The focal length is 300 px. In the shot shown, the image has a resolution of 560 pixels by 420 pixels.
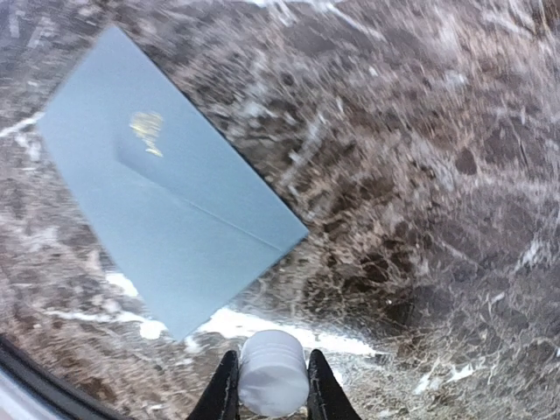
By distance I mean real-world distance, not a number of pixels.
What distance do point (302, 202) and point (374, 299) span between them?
2.74 inches

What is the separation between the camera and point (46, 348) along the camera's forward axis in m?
0.196

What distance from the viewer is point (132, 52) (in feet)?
0.603

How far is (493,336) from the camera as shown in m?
0.147

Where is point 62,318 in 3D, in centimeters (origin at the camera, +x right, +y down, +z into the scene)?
(-17.0, 8.7, 19.2)

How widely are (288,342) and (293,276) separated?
2.84 inches

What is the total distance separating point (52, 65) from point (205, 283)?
0.781ft

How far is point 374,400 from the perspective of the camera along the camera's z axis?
157 mm

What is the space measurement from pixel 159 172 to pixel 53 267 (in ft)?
0.416

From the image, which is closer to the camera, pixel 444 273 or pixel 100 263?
pixel 444 273

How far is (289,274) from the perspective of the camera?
16.7 centimetres

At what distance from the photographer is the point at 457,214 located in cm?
15.3

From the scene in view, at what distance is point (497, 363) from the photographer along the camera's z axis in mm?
145

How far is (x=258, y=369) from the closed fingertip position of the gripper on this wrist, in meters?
0.015

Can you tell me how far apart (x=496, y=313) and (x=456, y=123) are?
0.123 m

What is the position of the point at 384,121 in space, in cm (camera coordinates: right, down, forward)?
(6.5, -5.2, 16.0)

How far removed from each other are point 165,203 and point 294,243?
0.081m

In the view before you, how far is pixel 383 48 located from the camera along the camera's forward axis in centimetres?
16.0

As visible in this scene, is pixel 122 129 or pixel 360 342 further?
pixel 122 129

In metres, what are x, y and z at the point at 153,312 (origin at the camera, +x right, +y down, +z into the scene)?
(-0.077, 0.066, 0.177)

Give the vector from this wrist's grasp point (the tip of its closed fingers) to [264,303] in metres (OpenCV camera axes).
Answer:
(-0.004, 0.002, 0.075)

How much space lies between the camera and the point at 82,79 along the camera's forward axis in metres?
0.190

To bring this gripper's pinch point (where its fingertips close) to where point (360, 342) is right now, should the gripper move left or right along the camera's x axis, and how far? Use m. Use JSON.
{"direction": "right", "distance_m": 0.052}

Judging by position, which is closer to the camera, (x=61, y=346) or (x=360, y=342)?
(x=360, y=342)

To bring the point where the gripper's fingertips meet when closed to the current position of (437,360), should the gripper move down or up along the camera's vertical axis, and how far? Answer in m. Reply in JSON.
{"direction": "down", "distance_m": 0.042}
